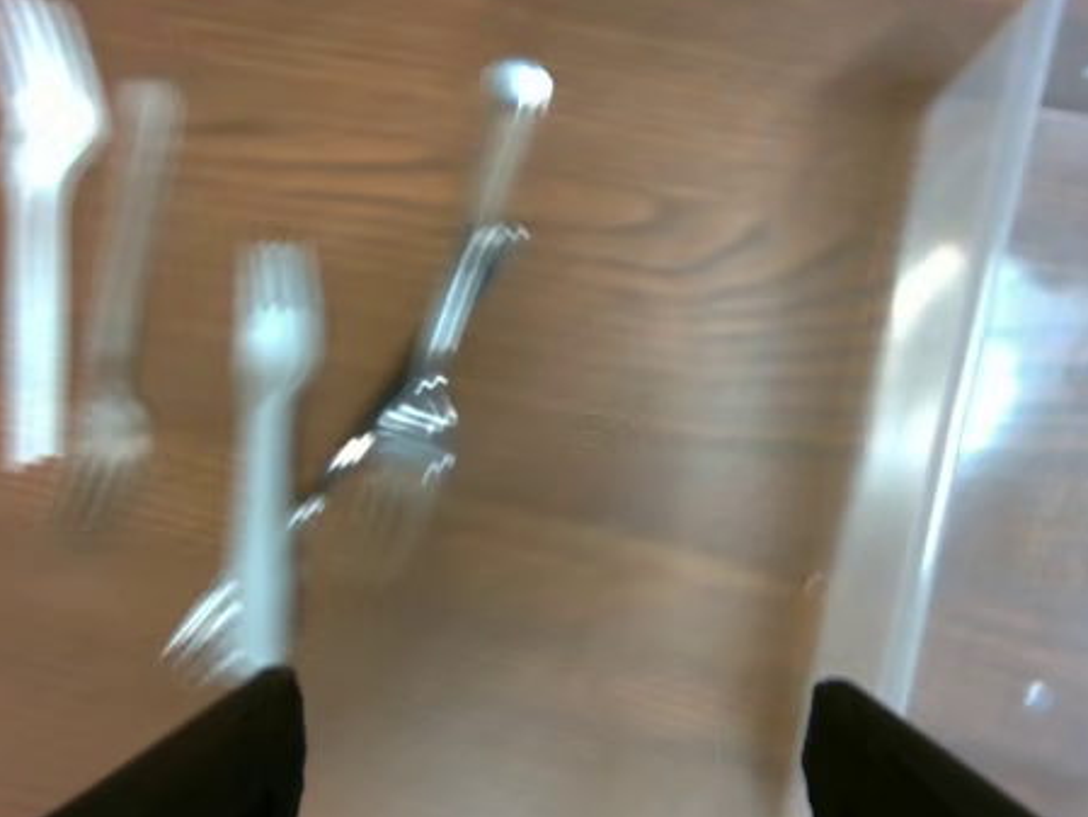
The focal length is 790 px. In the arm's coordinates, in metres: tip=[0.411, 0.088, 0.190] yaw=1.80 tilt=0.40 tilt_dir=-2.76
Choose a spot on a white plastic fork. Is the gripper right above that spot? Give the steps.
White plastic fork: pixel (54, 136)
Spot straight below the gripper: (591, 486)
Offset right in the image ≈ -0.207 m
Offset up in the image ≈ 0.129 m
Image right, in the arm's axes = (cos(yaw), sin(yaw)) = (cos(1.80), sin(1.80)) = (-0.227, 0.974)
Image up, in the arm's axes = (-sin(yaw), cos(yaw)) = (-0.974, -0.227)
Move = offset right · image right + offset up · image up = -0.207 · (-0.227, 0.974) + 0.129 · (-0.974, -0.227) = (-0.079, -0.231) m
Target = tip + move = (0.411, 0.088) + (-0.079, -0.231) = (0.332, -0.143) m
Length of the move = √((-0.079)² + (-0.231)²) = 0.244 m
Lined up (within 0.02 m)? 0.244 ≥ 0.02, so no
